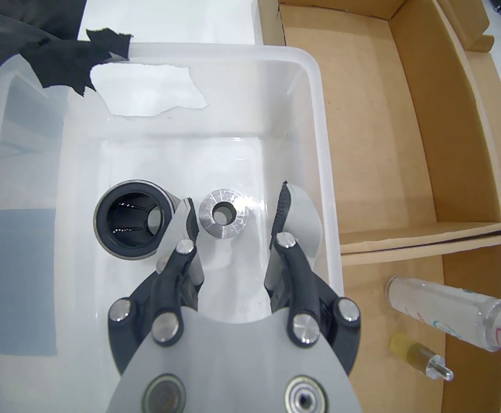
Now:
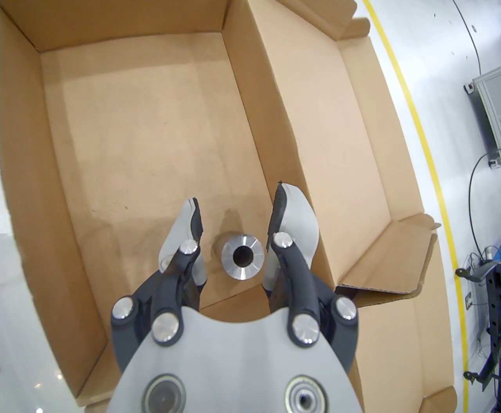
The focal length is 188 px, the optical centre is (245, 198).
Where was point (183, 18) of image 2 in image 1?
[369, 4]
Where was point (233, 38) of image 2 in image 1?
[405, 24]
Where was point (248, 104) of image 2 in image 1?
[414, 74]
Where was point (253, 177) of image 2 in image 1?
[410, 133]
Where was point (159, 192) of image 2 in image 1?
[340, 124]
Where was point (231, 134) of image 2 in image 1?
[395, 95]
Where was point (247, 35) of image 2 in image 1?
[427, 22]
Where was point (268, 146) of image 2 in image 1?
[434, 106]
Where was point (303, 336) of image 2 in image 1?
on the gripper
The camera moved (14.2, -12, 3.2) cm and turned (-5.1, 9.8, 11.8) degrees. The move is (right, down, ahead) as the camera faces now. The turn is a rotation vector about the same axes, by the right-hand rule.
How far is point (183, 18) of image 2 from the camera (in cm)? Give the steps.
In image 1: (369, 4)
Lens distortion: too large to triangulate
Depth ~ 19.4 cm
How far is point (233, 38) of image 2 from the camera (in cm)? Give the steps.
In image 1: (405, 24)
Lens distortion: too large to triangulate
Depth ~ 20.1 cm
